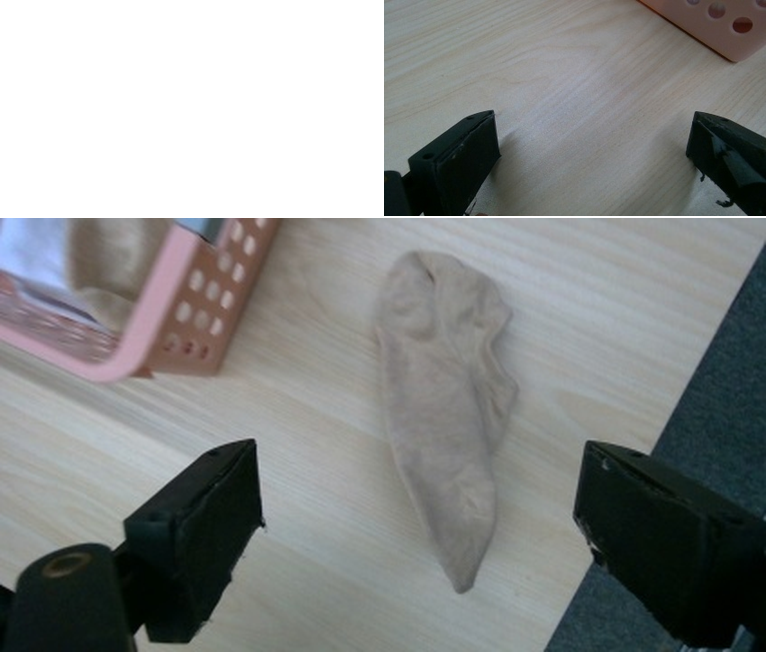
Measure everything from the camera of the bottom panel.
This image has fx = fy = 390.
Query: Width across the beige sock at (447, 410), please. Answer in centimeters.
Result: 6.7 cm.
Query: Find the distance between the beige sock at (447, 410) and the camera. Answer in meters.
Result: 0.214 m.
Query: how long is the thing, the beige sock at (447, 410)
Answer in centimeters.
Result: 18.0 cm.
